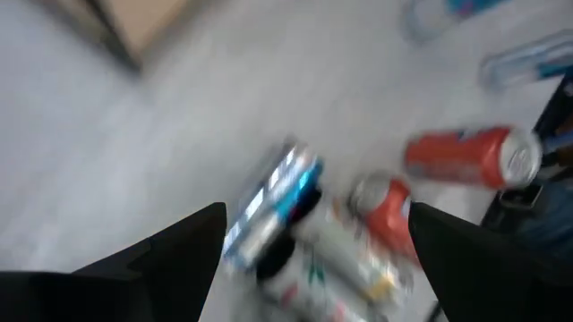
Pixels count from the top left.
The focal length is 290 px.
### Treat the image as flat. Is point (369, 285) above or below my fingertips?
Below

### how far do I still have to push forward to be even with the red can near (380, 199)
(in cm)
18.7 centimeters

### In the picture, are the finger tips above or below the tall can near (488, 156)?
Below

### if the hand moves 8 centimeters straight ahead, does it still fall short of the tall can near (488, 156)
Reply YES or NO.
YES

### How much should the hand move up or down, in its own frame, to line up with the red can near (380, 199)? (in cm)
Down by 8.9 centimeters

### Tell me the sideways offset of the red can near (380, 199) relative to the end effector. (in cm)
Right by 8.9 centimeters

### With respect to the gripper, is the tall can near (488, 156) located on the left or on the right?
Right

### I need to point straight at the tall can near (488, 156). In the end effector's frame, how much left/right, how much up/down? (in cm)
Right by 18.0 centimeters and down by 3.2 centimeters

